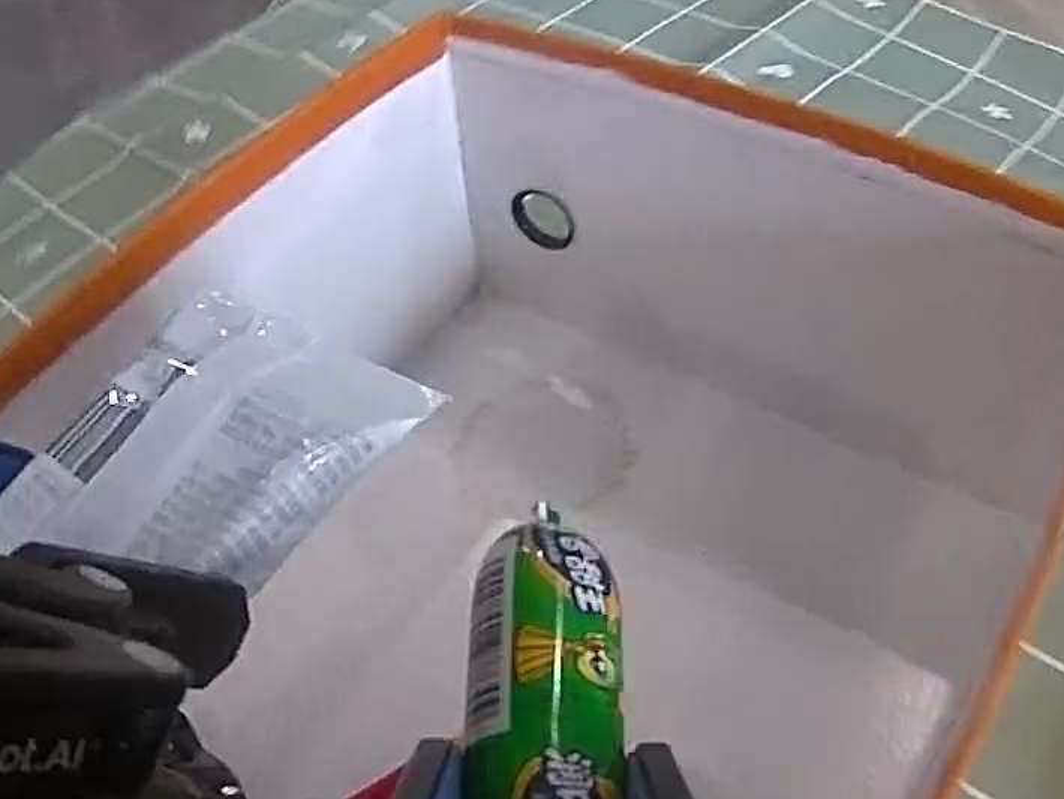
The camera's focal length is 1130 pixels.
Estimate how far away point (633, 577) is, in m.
0.327
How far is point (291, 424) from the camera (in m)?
0.201
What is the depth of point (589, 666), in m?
0.146
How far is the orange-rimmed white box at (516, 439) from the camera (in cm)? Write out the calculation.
True size ≈ 19.7 cm
Edge pixels: (424, 735), (635, 59)
Size in pixels = √((635 − 424)² + (735 − 59)²) = 708 px
Distance from the camera = focal length × true size ÷ size in pixels = 1130 × 19.7 ÷ 708 = 31.4 cm
